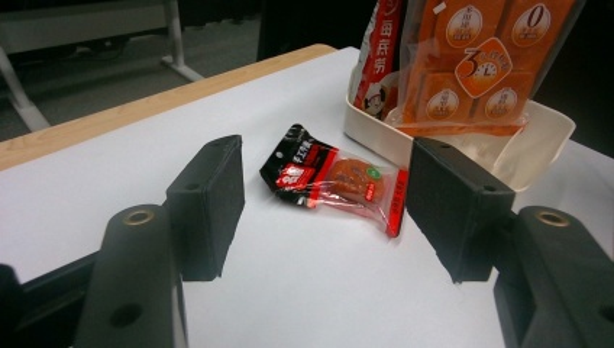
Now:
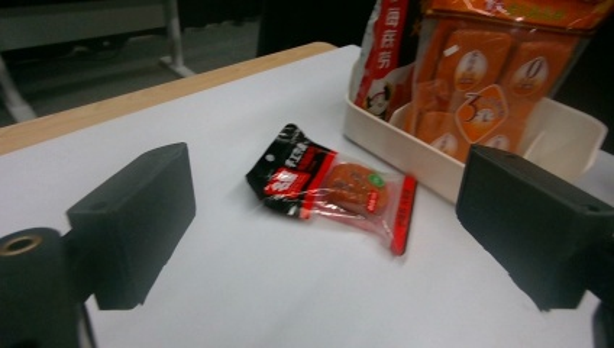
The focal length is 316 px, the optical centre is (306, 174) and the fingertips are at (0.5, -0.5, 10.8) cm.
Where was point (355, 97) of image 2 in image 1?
[354, 99]
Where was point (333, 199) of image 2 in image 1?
[336, 190]
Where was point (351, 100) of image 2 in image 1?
[350, 102]
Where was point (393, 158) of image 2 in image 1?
[388, 154]
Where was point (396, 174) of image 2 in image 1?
[391, 168]
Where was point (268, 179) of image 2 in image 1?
[279, 173]
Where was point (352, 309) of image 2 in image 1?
[354, 282]
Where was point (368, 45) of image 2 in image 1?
[365, 52]
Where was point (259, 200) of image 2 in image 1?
[272, 192]
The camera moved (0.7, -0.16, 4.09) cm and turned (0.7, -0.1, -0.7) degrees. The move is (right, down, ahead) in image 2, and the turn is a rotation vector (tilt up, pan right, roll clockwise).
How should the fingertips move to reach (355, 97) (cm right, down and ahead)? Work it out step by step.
In image 1: (354, 99)
Lens distortion: small
Corrected for the turn = (354, 99) rotated by (-0.7, 0.1, 0.7) degrees = (355, 104)
Parallax in y = 104 - 97 = 7 px, too small to triangulate
Depth by eye ≈ 34.8 cm
Right of the camera = (x - centre x) · depth / focal length = (355 - 306) · 34.8 / 316 = 5.4 cm
Down from the camera = (y - centre y) · depth / focal length = (97 - 174) · 34.8 / 316 = -8.5 cm
From the fingertips = (right, down, depth) - fingertips = (5.4, -8.5, 34.8) - (0.5, -0.5, 10.8) = (4.9, -8.0, 24.0) cm
Between the fingers? no
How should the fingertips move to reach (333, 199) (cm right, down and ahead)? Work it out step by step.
In image 1: (336, 190)
Lens distortion: small
Corrected for the turn = (336, 190) rotated by (-0.7, 0.1, 0.7) degrees = (336, 194)
Parallax in y = 194 - 199 = -5 px, too small to triangulate
Depth by eye ≈ 28.0 cm
Right of the camera = (x - centre x) · depth / focal length = (333 - 306) · 28.0 / 316 = 2.4 cm
Down from the camera = (y - centre y) · depth / focal length = (199 - 174) · 28.0 / 316 = 2.2 cm
From the fingertips = (right, down, depth) - fingertips = (2.4, 2.2, 28.0) - (0.5, -0.5, 10.8) = (1.9, 2.7, 17.2) cm
Between the fingers? no
